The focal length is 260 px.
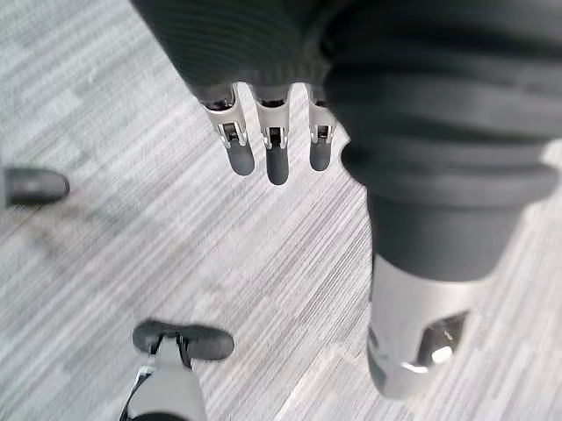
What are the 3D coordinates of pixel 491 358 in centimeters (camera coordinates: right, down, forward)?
(70.5, 49.2, 92.6)

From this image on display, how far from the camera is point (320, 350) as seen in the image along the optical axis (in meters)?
0.629

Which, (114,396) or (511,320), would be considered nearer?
(114,396)

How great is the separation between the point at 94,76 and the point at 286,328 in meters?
0.646

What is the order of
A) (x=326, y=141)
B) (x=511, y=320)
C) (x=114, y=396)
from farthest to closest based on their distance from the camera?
(x=511, y=320)
(x=114, y=396)
(x=326, y=141)

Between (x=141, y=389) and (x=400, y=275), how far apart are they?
46.7 centimetres

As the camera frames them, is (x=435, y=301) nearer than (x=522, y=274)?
Yes

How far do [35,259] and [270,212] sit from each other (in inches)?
17.05

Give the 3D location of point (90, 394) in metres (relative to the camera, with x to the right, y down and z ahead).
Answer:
(-0.362, 0.321, 0.479)

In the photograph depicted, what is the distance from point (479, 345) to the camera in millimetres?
892

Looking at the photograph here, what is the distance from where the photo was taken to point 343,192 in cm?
67.8

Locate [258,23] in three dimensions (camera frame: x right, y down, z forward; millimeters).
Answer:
(-7, -44, 60)

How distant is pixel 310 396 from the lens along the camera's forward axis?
616 millimetres

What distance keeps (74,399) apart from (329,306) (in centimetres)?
52.6

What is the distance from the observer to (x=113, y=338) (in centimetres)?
49.5

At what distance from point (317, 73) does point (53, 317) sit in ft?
2.032

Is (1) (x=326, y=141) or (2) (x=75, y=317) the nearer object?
(1) (x=326, y=141)

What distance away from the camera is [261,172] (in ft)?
1.964

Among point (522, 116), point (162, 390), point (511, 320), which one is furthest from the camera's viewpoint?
point (511, 320)

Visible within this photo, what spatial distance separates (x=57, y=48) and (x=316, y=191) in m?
0.583

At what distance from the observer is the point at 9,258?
0.451 metres

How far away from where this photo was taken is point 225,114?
0.392 feet

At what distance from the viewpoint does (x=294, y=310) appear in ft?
2.000
